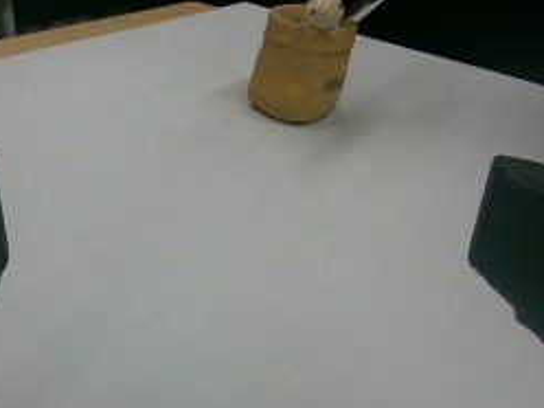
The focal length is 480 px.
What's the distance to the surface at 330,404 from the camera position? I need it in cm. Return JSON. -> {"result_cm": 19.6}
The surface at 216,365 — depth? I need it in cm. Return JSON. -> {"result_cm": 19.9}
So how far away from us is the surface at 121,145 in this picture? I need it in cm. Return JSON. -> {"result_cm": 32.5}
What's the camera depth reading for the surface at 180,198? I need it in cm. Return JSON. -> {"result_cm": 28.9}
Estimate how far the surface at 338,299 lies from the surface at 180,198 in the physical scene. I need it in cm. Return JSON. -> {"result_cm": 11.1}
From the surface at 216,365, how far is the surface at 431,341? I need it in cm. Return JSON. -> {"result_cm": 10.3}
